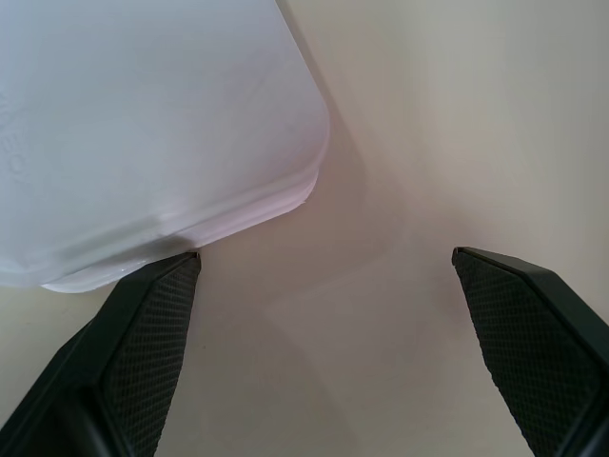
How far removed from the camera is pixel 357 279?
102 mm

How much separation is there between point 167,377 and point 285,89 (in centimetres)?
7.0

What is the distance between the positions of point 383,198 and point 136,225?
0.221ft

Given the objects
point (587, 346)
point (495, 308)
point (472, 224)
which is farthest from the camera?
point (472, 224)

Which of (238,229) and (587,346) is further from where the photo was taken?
(238,229)

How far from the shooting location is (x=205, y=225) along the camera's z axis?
3.38 inches

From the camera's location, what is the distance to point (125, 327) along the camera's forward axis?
6.1cm

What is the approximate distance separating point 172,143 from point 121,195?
0.016 meters

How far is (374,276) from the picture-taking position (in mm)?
103

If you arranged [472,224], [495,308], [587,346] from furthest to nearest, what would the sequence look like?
[472,224] > [495,308] > [587,346]

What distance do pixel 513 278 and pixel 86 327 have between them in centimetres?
8.0

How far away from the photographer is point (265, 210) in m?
0.096

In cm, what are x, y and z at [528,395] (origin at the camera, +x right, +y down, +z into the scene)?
(4.3, 3.2, 7.0)

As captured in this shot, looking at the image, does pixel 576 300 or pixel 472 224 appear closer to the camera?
pixel 576 300

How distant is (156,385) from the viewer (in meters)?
0.070

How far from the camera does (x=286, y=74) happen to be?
92mm

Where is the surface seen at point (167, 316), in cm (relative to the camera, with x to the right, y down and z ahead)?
(-2.6, 1.8, 7.4)

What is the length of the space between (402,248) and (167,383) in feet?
0.226

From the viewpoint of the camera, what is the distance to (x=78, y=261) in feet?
0.255

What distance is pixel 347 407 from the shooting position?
91 mm

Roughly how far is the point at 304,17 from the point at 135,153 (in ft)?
0.248

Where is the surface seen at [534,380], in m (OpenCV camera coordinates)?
(0.043, 0.028, 0.069)

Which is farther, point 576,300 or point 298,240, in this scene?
point 298,240
